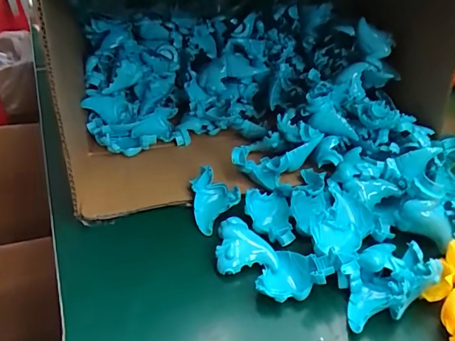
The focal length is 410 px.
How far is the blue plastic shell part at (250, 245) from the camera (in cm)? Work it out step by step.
Edge pixels: (215, 253), (276, 254)
Actual size ≈ 5.9 cm
Size in the image = √((276 - 215)² + (254 - 253)²) = 61 px
Depth = focal length × actual size / size in the image = 410 × 5.9 / 61 = 39.7 cm
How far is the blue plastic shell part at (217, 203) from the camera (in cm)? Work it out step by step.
Edge pixels: (238, 187), (200, 231)
Actual size ≈ 6.3 cm
Size in the image = √((238 - 200)² + (231 - 187)²) = 58 px
Depth = focal length × actual size / size in the image = 410 × 6.3 / 58 = 44.5 cm
